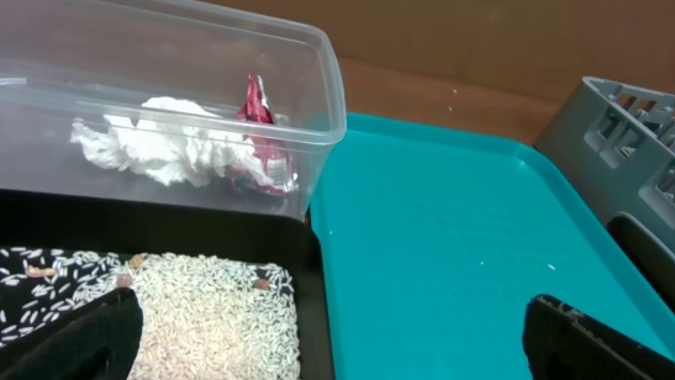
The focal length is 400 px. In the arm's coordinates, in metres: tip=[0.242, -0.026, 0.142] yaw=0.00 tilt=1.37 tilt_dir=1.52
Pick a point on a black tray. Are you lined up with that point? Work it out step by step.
Black tray: at (0, 217)
Going straight down, the gripper lands: below the image
Offset right in the image: about -0.170 m
Offset up in the image: about 0.112 m
Image right, in the arm's axes = (cos(yaw), sin(yaw)) = (cos(0.00), sin(0.00)) = (1.000, 0.000)
Image up, in the arm's axes = (-sin(yaw), cos(yaw)) = (0.000, 1.000)
Move = offset right * image right + offset up * image up = -0.170 * (1.000, 0.000) + 0.112 * (0.000, 1.000) = (-0.170, 0.112) m
New position = tip + move = (0.242, -0.026) + (-0.170, 0.112) = (0.072, 0.086) m
Distance to move = sqrt((-0.170)^2 + 0.112^2) = 0.204 m
Lined up (within 0.02 m)? 0.204 >= 0.02, so no
